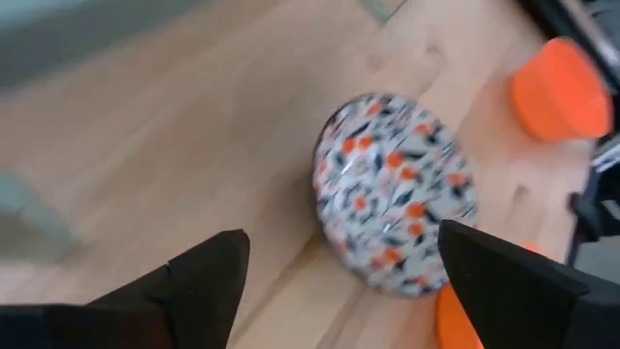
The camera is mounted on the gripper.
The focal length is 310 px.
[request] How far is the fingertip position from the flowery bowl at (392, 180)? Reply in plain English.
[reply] About 0.099 m.
